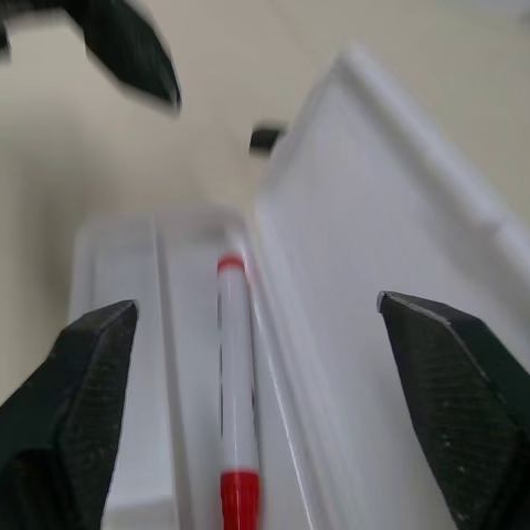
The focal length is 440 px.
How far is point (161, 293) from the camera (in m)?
0.214
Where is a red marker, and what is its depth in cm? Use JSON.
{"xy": [240, 483], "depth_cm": 15.7}
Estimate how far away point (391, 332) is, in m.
0.096
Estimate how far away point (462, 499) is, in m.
0.069
